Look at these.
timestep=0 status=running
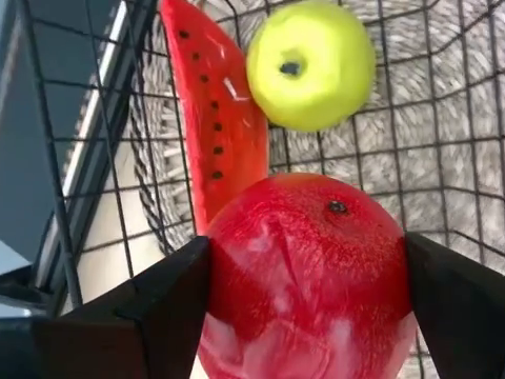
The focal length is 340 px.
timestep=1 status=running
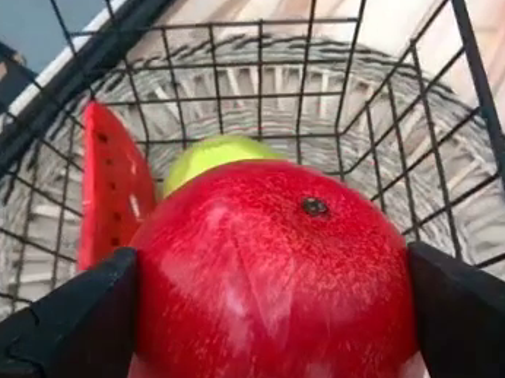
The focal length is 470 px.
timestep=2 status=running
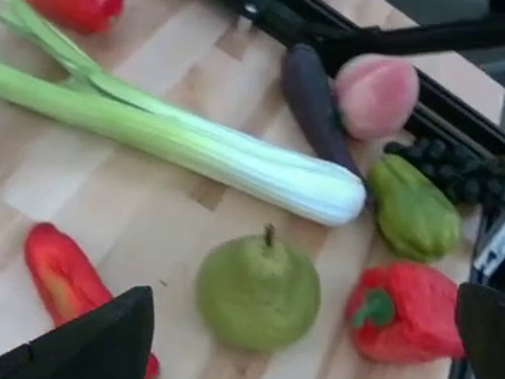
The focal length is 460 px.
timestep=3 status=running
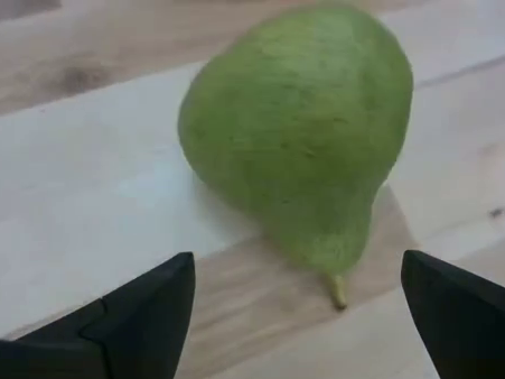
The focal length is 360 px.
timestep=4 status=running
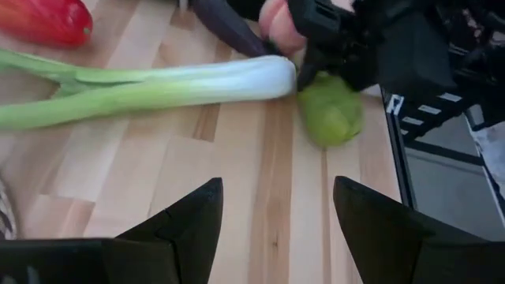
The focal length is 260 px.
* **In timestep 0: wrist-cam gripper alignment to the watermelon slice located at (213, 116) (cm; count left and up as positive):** 4.6, 2.8
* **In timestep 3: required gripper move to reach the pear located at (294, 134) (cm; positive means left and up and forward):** 0.1, 3.8, 1.3
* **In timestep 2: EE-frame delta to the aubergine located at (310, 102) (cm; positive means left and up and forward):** -3.0, 2.0, 32.5
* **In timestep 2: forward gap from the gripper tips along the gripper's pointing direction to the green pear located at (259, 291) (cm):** 13.1
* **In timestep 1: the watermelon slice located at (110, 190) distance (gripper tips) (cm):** 15.5
